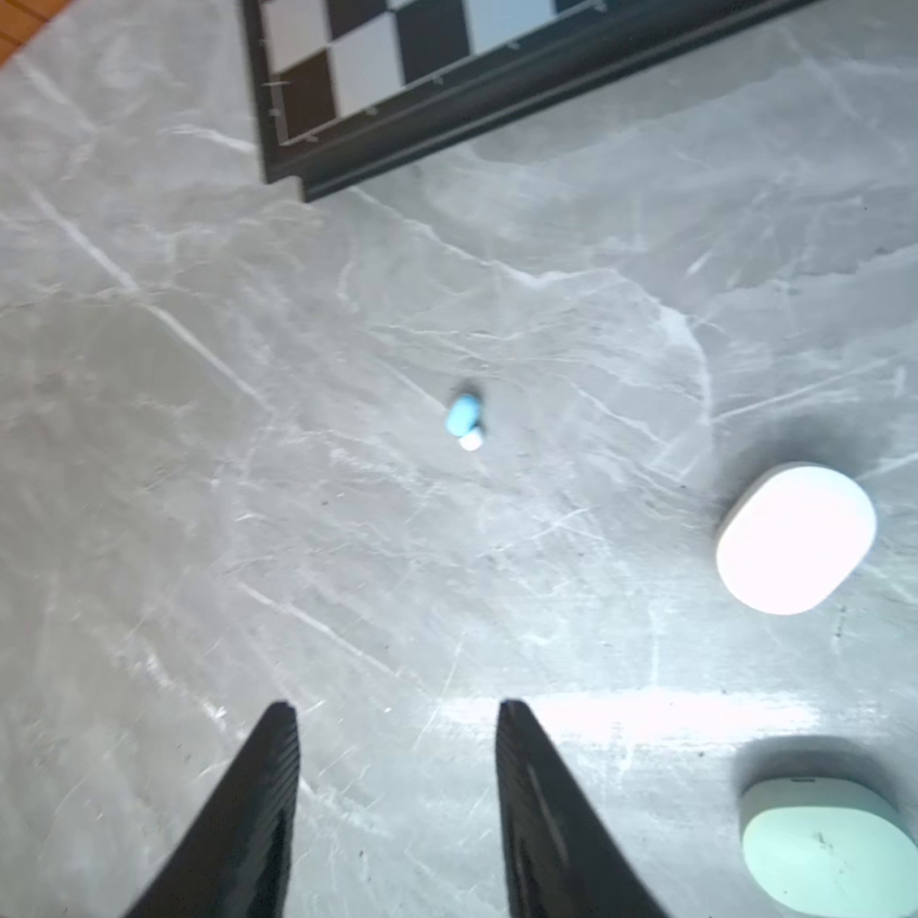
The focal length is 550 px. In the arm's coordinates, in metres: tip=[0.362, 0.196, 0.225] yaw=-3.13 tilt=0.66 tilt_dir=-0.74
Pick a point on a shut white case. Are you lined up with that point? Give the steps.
Shut white case: at (797, 535)
Spot straight below the gripper: (590, 515)
Error right in the picture ≈ 0.080 m
Error up in the picture ≈ 0.005 m, ignoring height (the point only appears below the landing spot because of the viewpoint)
Picture right, in the arm's axes = (cos(yaw), sin(yaw)) = (cos(-3.13), sin(-3.13)) = (-1.000, -0.012)
Picture up, in the arm's axes = (-sin(yaw), cos(yaw)) = (0.012, -1.000)
Move = error right × picture right + error up × picture up = 0.080 × (-1.000, -0.012) + 0.005 × (0.012, -1.000) = (-0.080, -0.006) m
Goal = tip + move = (0.362, 0.196) + (-0.080, -0.006) = (0.282, 0.190) m
Length of the move = √((-0.080)² + (-0.006)²) = 0.080 m
Lined up (within 0.02 m)? 0.080 ≥ 0.02, so no
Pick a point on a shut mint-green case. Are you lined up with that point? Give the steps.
Shut mint-green case: at (831, 860)
Spot straight below the gripper: (590, 515)
Error right in the picture ≈ 0.094 m
Error up in the picture ≈ -0.113 m
Picture right, in the arm's axes = (cos(yaw), sin(yaw)) = (cos(-3.13), sin(-3.13)) = (-1.000, -0.012)
Picture up, in the arm's axes = (-sin(yaw), cos(yaw)) = (0.012, -1.000)
Move = error right × picture right + error up × picture up = 0.094 × (-1.000, -0.012) + (-0.113) × (0.012, -1.000) = (-0.095, 0.112) m
Goal = tip + move = (0.362, 0.196) + (-0.095, 0.112) = (0.267, 0.308) m
Length of the move = √((-0.095)² + 0.112²) = 0.147 m
Lined up (within 0.02 m)? 0.147 ≥ 0.02, so no
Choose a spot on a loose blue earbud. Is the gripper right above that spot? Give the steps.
Loose blue earbud: at (464, 417)
Spot straight below the gripper: (590, 515)
Error right in the picture ≈ -0.059 m
Error up in the picture ≈ 0.045 m
Picture right, in the arm's axes = (cos(yaw), sin(yaw)) = (cos(-3.13), sin(-3.13)) = (-1.000, -0.012)
Picture up, in the arm's axes = (-sin(yaw), cos(yaw)) = (0.012, -1.000)
Move = error right × picture right + error up × picture up = -0.059 × (-1.000, -0.012) + 0.045 × (0.012, -1.000) = (0.060, -0.044) m
Goal = tip + move = (0.362, 0.196) + (0.060, -0.044) = (0.422, 0.152) m
Length of the move = √(0.060² + (-0.044)²) = 0.074 m
Lined up (within 0.02 m)? 0.074 ≥ 0.02, so no
